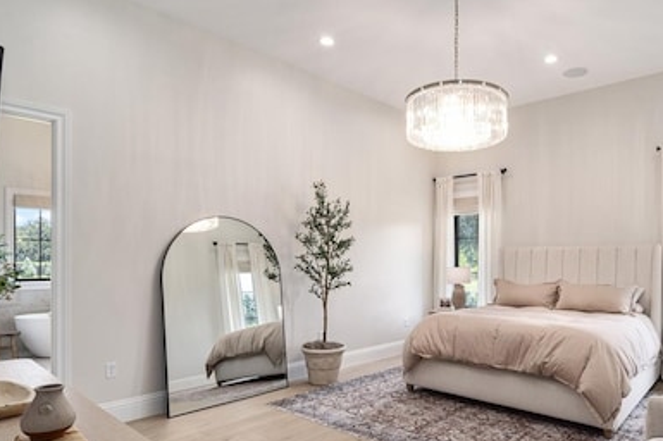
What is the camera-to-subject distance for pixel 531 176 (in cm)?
539

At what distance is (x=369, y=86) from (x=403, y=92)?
431 millimetres

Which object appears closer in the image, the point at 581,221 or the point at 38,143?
the point at 581,221

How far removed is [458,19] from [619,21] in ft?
4.21

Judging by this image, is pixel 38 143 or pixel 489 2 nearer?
pixel 489 2

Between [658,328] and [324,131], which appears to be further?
[324,131]

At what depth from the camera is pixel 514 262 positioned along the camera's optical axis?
5.34m

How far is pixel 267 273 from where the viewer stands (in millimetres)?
4610

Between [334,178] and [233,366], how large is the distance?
2.23m

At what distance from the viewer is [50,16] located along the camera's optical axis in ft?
12.2

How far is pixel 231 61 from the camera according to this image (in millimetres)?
4572

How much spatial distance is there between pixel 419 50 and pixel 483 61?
65cm

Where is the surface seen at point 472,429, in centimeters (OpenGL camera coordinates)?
(100, -149, -304)

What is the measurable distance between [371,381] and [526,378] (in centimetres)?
169

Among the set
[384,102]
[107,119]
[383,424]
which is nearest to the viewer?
[383,424]

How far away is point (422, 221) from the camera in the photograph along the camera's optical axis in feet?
20.4

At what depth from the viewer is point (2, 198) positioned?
19.1 feet

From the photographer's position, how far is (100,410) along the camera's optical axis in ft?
4.97

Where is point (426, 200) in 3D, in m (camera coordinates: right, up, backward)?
(1.33, 0.26, -6.30)

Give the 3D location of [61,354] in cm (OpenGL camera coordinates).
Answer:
(-181, -94, -351)

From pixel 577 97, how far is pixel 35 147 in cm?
612

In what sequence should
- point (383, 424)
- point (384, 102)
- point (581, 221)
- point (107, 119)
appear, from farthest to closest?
point (384, 102) → point (581, 221) → point (107, 119) → point (383, 424)

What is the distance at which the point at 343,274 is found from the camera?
17.2 ft
